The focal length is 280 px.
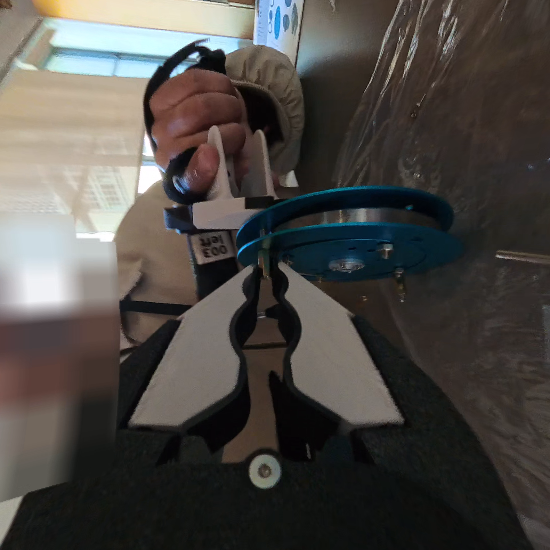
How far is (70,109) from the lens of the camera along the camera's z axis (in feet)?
9.489

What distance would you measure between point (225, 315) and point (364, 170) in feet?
0.689

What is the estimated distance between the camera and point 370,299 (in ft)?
0.815

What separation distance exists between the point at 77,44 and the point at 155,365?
18.286ft

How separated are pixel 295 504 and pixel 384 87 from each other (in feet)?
0.854

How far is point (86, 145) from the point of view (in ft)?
8.925

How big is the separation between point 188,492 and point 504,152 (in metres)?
0.177

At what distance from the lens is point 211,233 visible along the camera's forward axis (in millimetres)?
282

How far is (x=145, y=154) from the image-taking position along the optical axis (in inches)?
115.56

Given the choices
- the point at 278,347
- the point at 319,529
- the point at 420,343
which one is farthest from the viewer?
the point at 278,347

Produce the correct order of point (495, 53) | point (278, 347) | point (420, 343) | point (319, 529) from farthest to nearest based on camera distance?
1. point (278, 347)
2. point (420, 343)
3. point (495, 53)
4. point (319, 529)

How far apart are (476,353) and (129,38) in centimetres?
538.5

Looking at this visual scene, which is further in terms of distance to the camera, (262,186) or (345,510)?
(262,186)

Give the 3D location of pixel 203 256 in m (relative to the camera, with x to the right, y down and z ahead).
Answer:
(-0.071, -0.017, 0.275)

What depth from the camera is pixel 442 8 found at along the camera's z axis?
169 millimetres

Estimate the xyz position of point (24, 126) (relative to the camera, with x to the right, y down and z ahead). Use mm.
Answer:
(-2332, -1366, 2637)

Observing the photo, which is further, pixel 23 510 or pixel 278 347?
pixel 278 347

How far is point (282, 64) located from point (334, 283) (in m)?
0.247

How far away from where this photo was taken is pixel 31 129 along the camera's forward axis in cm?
264.4

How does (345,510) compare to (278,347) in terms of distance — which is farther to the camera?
(278,347)

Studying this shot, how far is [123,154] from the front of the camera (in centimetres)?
278.4

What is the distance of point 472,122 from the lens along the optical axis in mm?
151

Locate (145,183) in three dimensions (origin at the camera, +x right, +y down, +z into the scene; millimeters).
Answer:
(-1284, -896, 2797)
